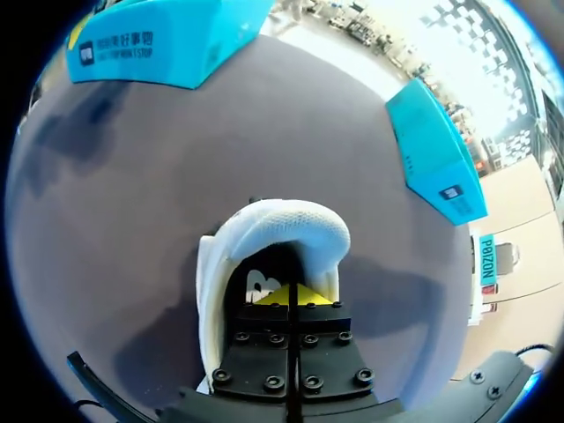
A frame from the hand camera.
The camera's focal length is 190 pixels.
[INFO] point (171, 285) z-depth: 12.7 cm
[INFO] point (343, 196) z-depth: 23.7 cm
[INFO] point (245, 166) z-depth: 18.7 cm
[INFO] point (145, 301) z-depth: 11.1 cm
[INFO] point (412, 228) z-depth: 30.1 cm
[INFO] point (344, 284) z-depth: 20.3 cm
